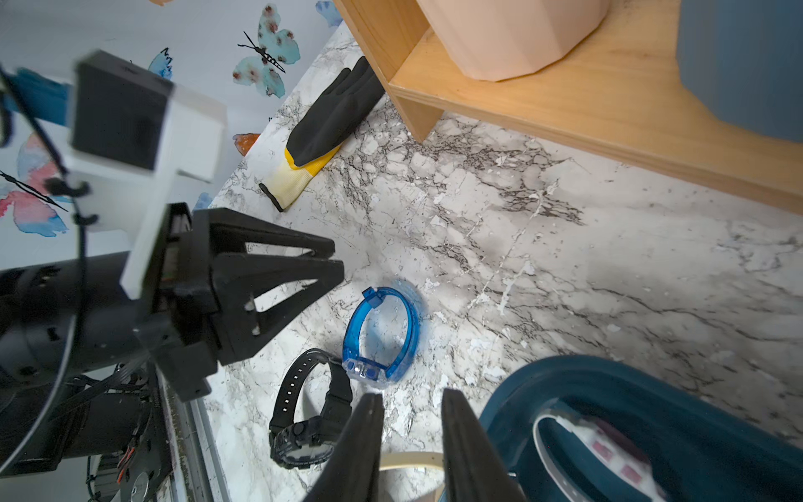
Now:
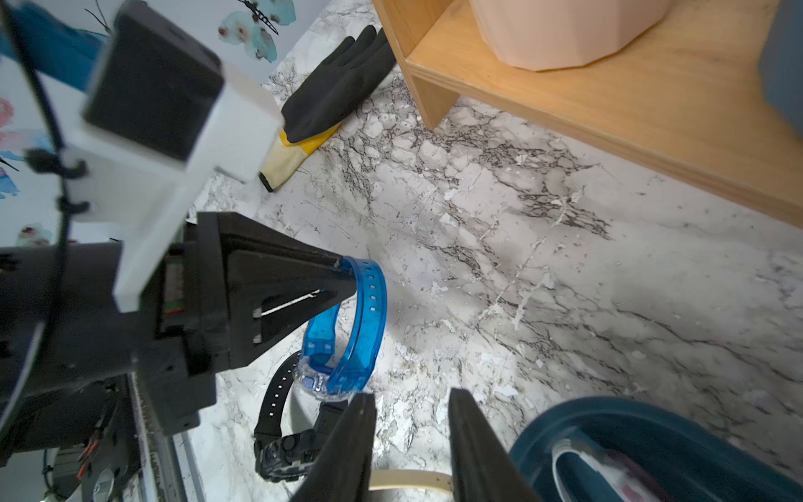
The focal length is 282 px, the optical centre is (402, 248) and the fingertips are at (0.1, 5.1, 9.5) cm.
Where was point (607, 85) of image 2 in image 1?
[557, 87]
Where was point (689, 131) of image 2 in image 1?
[624, 119]
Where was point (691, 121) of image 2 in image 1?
[626, 110]
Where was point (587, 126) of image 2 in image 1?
[539, 124]
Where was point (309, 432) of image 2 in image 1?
[316, 418]
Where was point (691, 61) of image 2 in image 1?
[625, 59]
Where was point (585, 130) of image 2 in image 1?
[538, 127]
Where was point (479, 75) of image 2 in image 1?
[450, 90]
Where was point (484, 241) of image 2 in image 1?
[470, 237]
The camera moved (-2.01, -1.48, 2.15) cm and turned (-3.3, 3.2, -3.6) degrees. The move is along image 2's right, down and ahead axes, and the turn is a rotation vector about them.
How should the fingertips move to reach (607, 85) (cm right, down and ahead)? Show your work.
In image 1: (557, 87)
Lens distortion: small
Corrected for the turn = (557, 87) rotated by (3.3, -3.2, 3.6) degrees = (552, 80)
Parallax in x = 552 - 607 = -55 px
Pixels from centre = 552 - 402 = 150 px
Depth = (focal length * move right - pixels from centre * move ahead) / parallax = (282 * (-2.01) - 150 * 2.15) / (-55) = (-566.82 - 322.5) / (-55) = -889.32 / (-55) = 16.2 cm
Right of the camera ~ 11.8 cm
Down from the camera ~ -8.8 cm
Offset = (right, down, depth) - fingertips = (11.8, -8.8, 16.2) - (0.1, 5.1, 9.5) = (11.7, -13.9, 6.7) cm
Between the fingers? no
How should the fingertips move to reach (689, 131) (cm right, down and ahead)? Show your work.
In image 1: (624, 119)
Lens distortion: small
Corrected for the turn = (624, 119) rotated by (3.3, -3.2, 3.6) degrees = (613, 118)
Parallax in x = 613 - 689 = -76 px
Pixels from centre = 613 - 402 = 211 px
Depth = (focal length * move right - pixels from centre * move ahead) / parallax = (282 * (-2.01) - 211 * 2.15) / (-76) = (-566.82 - 453.65) / (-76) = -1020.47 / (-76) = 13.4 cm
Right of the camera ~ 13.7 cm
Down from the camera ~ -5.2 cm
Offset = (right, down, depth) - fingertips = (13.7, -5.2, 13.4) - (0.1, 5.1, 9.5) = (13.6, -10.3, 3.9) cm
Between the fingers? no
